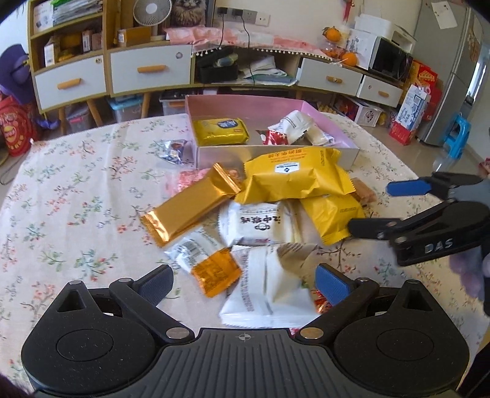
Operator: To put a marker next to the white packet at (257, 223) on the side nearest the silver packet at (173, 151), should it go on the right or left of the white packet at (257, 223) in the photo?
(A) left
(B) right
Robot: (A) left
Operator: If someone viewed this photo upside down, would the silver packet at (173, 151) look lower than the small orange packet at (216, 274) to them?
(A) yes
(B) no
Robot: (A) yes
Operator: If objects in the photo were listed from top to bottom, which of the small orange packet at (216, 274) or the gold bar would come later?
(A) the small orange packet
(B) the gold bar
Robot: (A) the small orange packet
